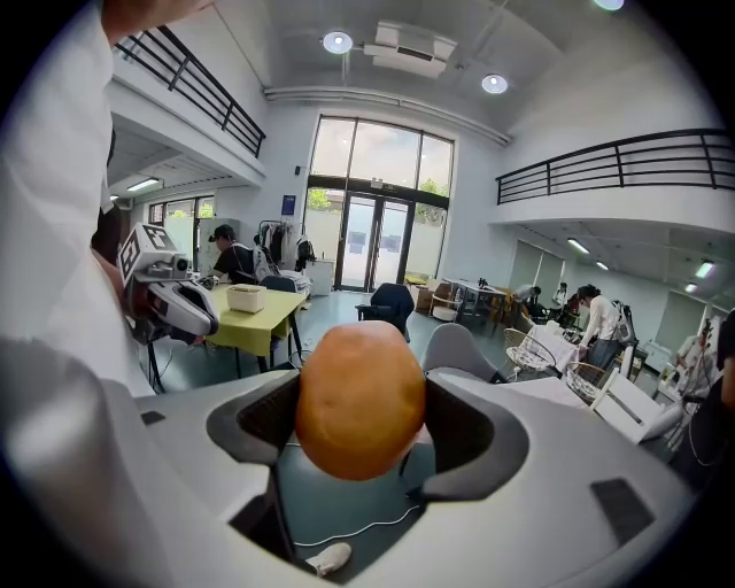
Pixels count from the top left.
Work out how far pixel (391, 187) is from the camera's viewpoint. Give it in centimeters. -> 377.0
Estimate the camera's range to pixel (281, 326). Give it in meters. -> 1.245
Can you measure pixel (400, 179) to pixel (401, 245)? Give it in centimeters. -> 162.6
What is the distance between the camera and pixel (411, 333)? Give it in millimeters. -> 2606
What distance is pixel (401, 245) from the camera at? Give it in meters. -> 4.220
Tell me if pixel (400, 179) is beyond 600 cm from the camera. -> No
